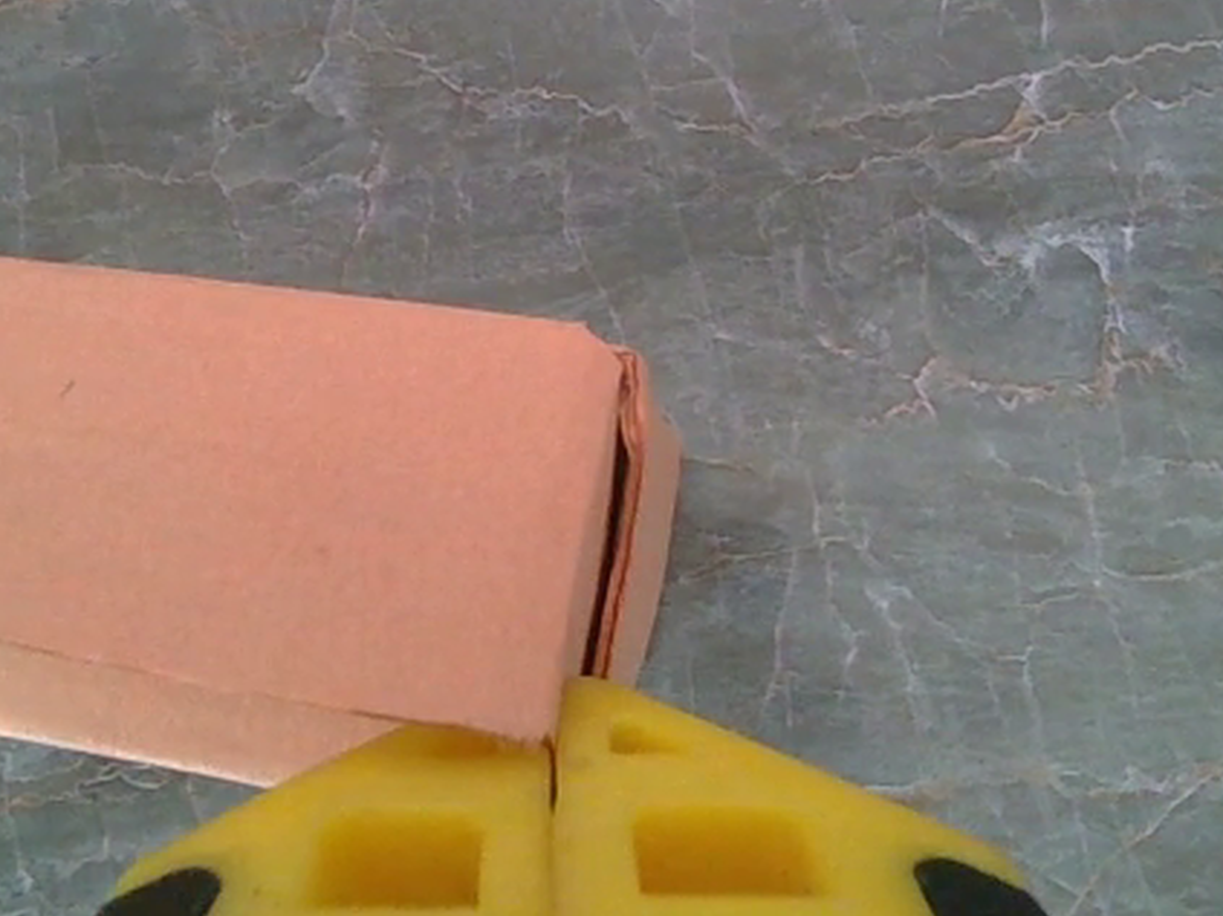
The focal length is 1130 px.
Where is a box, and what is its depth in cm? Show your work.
Position in the image: (226, 530)
Edge pixels: (101, 748), (155, 278)
Apparent size = √((155 - 101)² + (748 - 278)²) = 473 px
Real size ≈ 4.2 cm
Depth = focal length × real size / apparent size = 1130 × 4.2 / 473 = 10.0 cm
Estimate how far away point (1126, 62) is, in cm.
20.6
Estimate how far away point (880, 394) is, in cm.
19.8
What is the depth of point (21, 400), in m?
0.10
